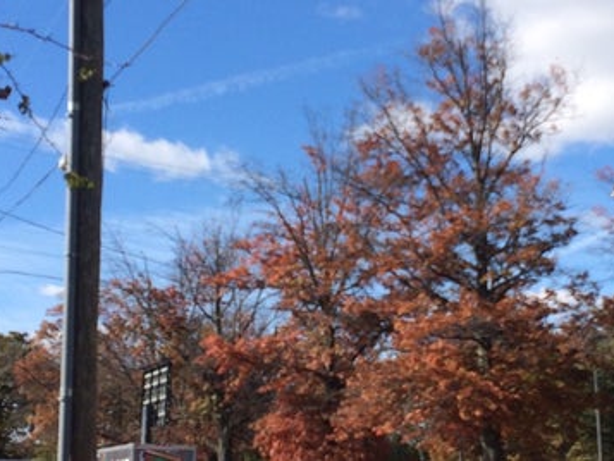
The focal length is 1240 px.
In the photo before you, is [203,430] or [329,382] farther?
[203,430]

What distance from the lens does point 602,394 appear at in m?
33.9

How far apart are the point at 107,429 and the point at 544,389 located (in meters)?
20.7

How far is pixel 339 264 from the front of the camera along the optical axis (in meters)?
35.6

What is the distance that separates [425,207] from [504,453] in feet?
22.9

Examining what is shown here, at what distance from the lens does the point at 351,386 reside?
112ft

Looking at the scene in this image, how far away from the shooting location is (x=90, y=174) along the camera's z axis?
35.4 ft

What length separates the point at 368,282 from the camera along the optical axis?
35612 mm

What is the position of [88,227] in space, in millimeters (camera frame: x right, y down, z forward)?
(-1856, -22, 10652)

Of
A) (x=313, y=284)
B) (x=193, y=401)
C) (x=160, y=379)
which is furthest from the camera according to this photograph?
(x=193, y=401)

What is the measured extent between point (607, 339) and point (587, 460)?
1162 inches

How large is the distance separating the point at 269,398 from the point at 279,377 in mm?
3940

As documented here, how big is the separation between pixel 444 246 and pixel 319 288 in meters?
6.70

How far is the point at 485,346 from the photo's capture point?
31397 mm

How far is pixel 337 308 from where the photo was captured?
1442 inches

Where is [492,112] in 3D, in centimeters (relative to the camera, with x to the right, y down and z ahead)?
(514, -327, 3409)

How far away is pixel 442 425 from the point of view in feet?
101

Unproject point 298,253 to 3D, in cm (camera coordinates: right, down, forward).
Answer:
(-26, 72, 3851)

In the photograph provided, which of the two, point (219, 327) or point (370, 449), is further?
point (219, 327)

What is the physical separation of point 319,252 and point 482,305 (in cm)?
864

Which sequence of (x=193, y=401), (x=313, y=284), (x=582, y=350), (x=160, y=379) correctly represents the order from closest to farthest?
1. (x=160, y=379)
2. (x=582, y=350)
3. (x=313, y=284)
4. (x=193, y=401)

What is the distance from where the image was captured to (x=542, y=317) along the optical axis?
31459 millimetres
